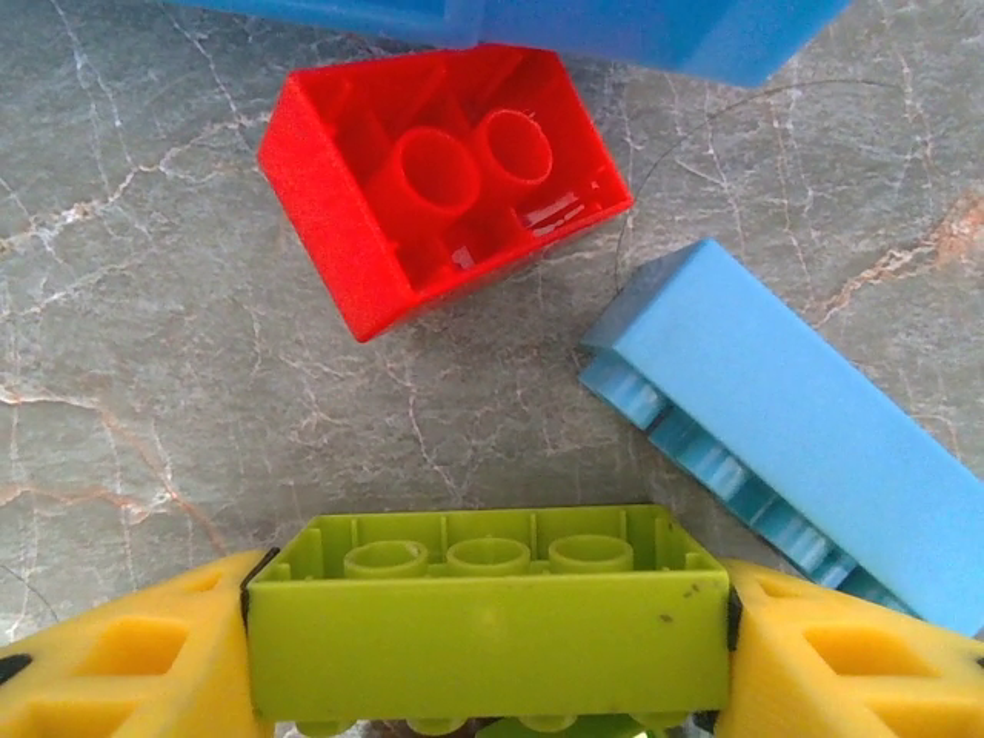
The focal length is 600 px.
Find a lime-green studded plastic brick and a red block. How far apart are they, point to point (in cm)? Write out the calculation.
Lime-green studded plastic brick: pixel (551, 615), depth ≈ 7.4 cm
Red block: pixel (425, 172), depth ≈ 8.4 cm
Gap in the image plane ≈ 6.0 cm
Depth gap = 8.4 - 7.4 = 1.0 cm
Distance = sqrt(gap in the image plane^2 + depth gap^2) = sqrt(6.0^2 + 1.0^2) = 6.1 cm
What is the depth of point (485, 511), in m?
0.105
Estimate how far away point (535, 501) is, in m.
0.110
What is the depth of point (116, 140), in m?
0.106
